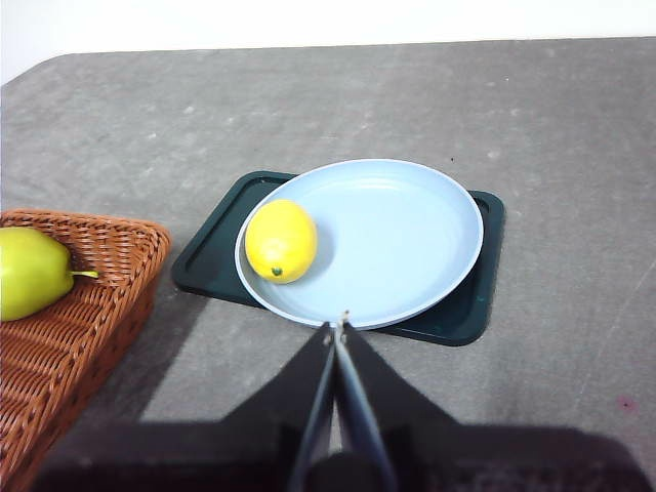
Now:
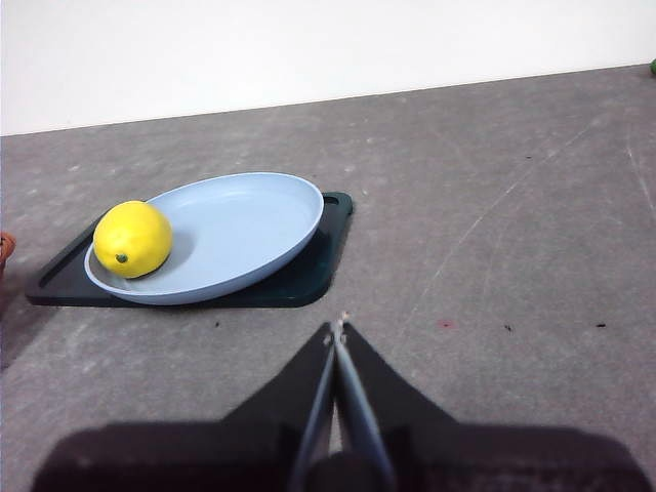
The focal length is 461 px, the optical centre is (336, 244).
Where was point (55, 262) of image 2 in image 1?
[197, 243]
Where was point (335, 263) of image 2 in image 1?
[490, 294]
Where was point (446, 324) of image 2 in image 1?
[626, 403]
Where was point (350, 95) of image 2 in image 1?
[484, 37]
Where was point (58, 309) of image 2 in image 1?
[207, 300]
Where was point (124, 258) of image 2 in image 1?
[279, 272]
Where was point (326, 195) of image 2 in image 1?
[474, 196]
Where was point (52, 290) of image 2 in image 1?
[201, 281]
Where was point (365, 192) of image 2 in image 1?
[516, 193]
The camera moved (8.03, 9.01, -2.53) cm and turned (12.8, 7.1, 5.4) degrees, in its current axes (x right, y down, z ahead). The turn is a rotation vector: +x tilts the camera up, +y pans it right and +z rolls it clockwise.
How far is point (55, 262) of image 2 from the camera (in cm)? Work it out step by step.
In image 1: (197, 243)
Lens distortion: small
Corrected for the turn = (197, 243) rotated by (-12.8, -7.1, -5.4) degrees = (132, 367)
Shift in y = 367 - 262 = 105 px
Pixels from centre = 367 - 244 = 123 px
Depth = (focal length * move down - pixels from centre * move ahead) / shift = (461 * 9.01 - 123 * (-2.53)) / 105 = (4153.61 - (-311.19)) / 105 = 4464.8 / 105 = 42.5 cm
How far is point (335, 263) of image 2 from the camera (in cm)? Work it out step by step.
In image 1: (490, 294)
Lens distortion: small
Corrected for the turn = (490, 294) rotated by (-12.8, -7.1, -5.4) degrees = (443, 386)
Shift in y = 386 - 263 = 123 px
Pixels from centre = 386 - 244 = 142 px
Depth = (focal length * move down - pixels from centre * move ahead) / shift = (461 * 9.01 - 142 * (-2.53)) / 123 = (4153.61 - (-359.26)) / 123 = 4512.87 / 123 = 36.7 cm
